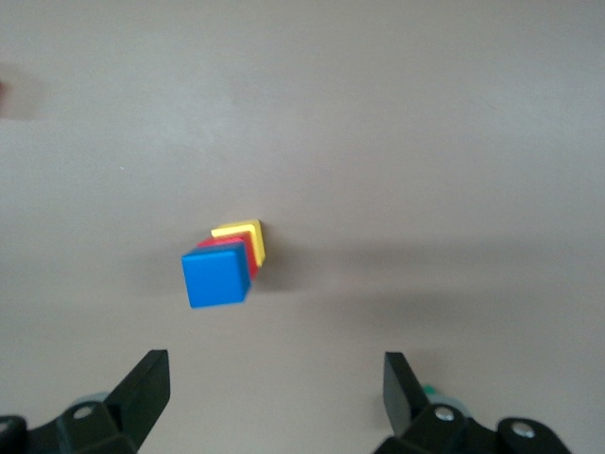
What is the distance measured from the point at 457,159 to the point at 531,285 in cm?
19.5

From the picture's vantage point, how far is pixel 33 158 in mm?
460

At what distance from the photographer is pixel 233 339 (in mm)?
493

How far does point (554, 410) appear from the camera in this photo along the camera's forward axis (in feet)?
1.652

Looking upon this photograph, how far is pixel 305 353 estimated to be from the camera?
495 millimetres

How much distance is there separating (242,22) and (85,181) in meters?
0.279

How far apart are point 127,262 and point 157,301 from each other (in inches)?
2.54

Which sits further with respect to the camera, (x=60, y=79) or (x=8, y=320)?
(x=8, y=320)

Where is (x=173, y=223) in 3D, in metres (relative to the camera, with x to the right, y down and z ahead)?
(-0.169, -0.006, 0.470)

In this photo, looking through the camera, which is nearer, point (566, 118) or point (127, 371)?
point (566, 118)

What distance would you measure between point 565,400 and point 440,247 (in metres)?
0.285

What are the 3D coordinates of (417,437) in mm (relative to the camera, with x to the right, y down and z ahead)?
(30, 55, 95)

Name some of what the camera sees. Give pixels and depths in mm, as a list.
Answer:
- yellow cube (259, 244): 441 mm
- blue block (217, 277): 325 mm

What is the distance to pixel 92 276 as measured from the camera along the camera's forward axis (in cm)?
48.3

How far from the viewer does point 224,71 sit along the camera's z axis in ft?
1.448

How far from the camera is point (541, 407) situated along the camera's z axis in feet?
1.651

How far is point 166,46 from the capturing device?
0.438 meters
